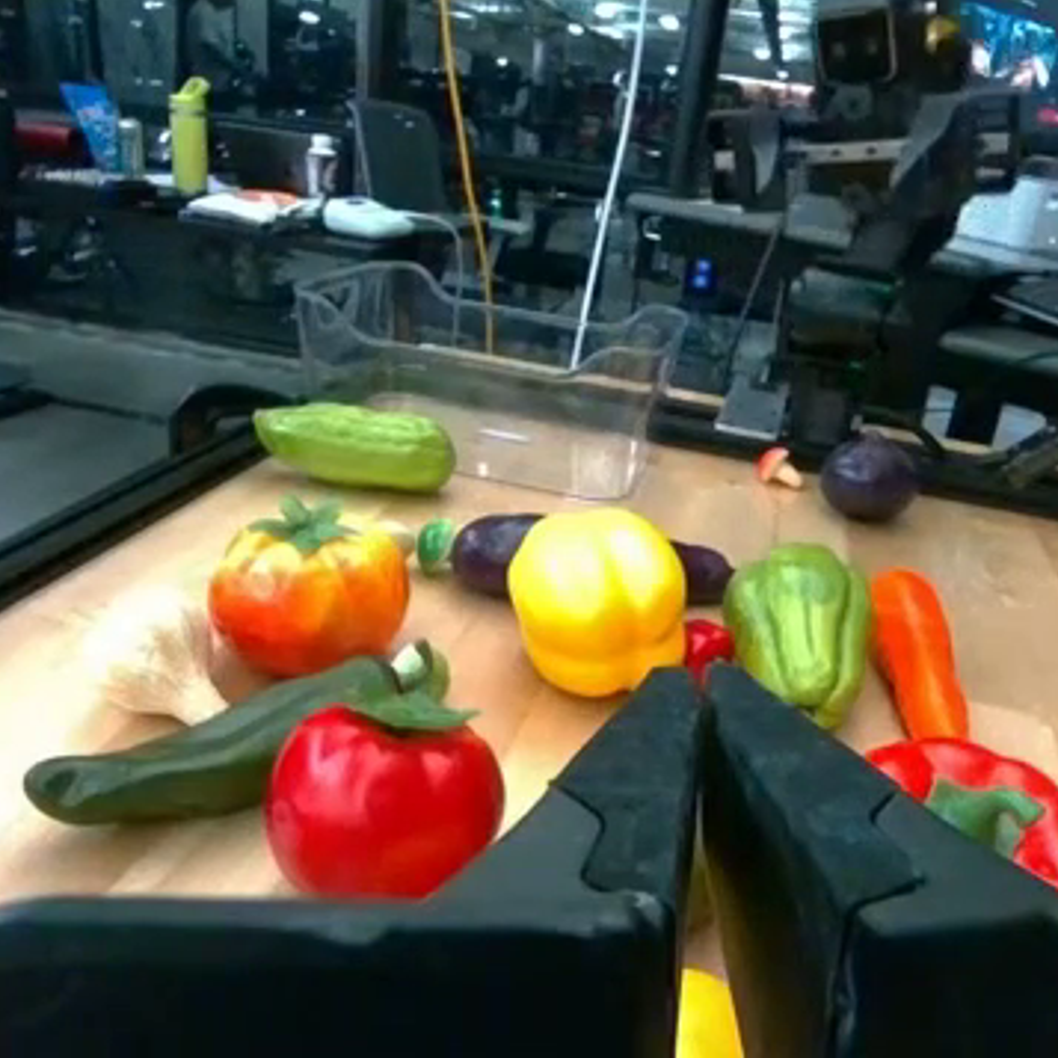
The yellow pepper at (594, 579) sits 41 cm from the camera.
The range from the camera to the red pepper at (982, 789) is 28 cm.
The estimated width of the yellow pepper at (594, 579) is 7 cm.
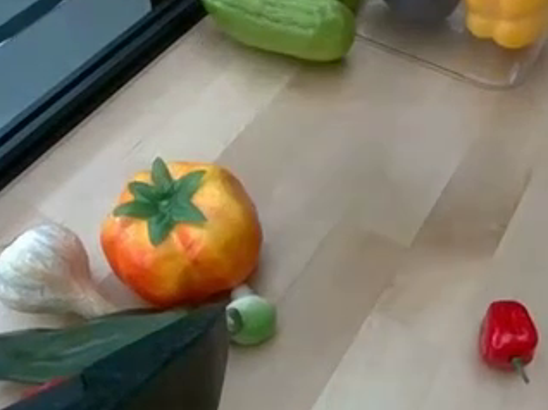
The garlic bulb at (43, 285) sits 28 cm from the camera.
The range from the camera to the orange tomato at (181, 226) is 27 cm.
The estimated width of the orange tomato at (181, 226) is 8 cm.
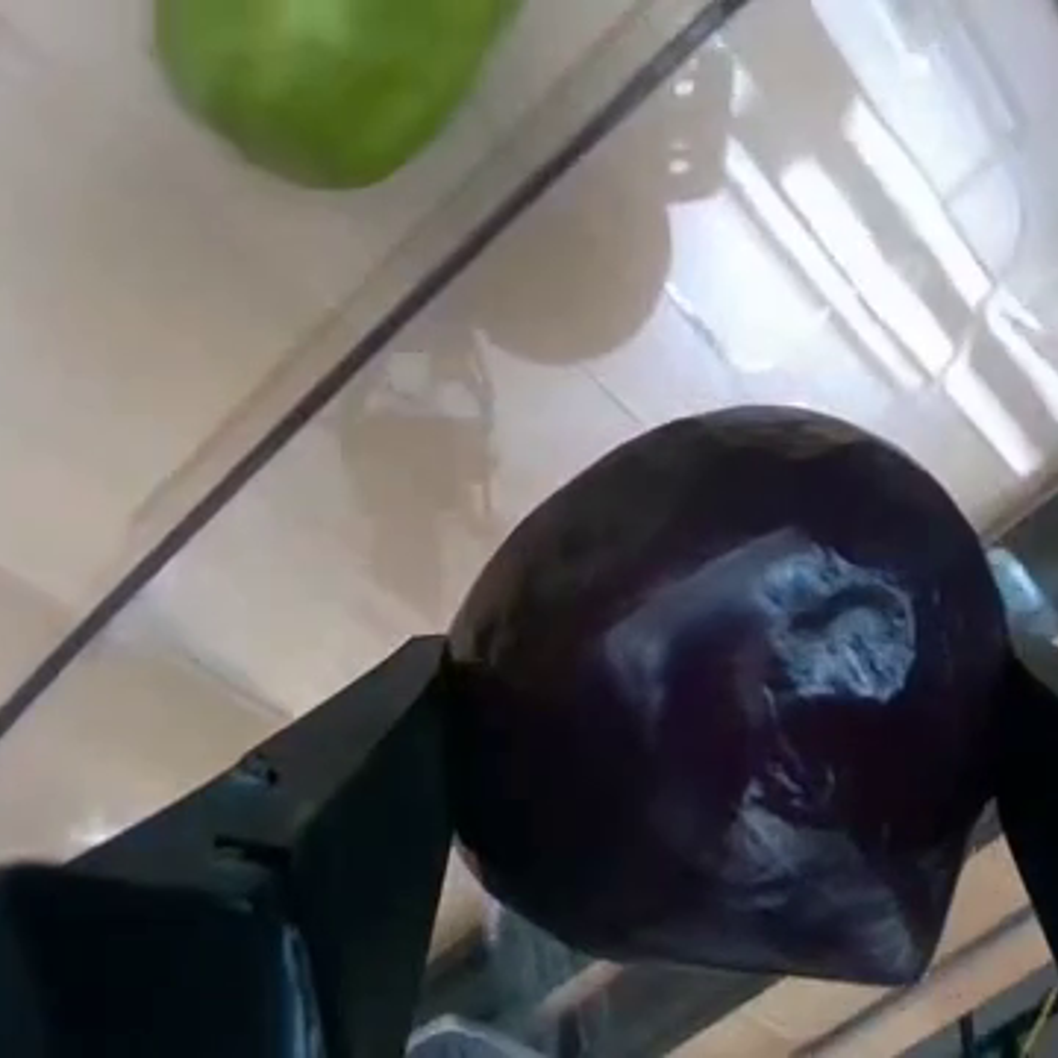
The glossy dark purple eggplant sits 8 cm from the camera.
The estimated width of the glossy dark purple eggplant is 5 cm.
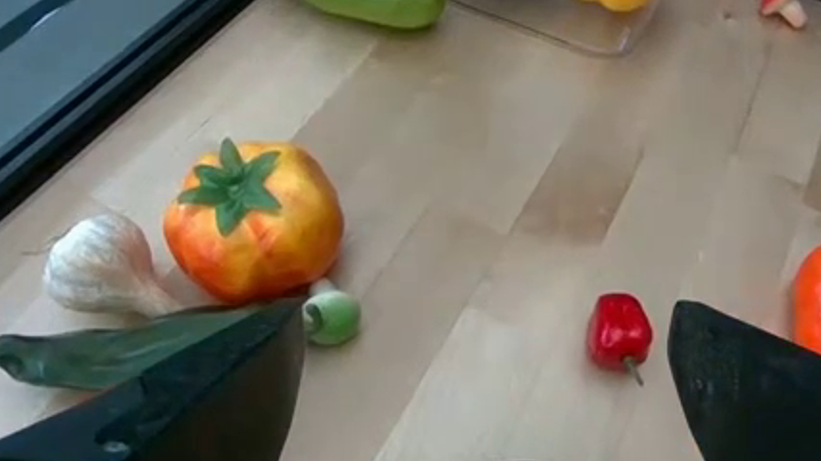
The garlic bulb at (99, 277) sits 28 cm from the camera.
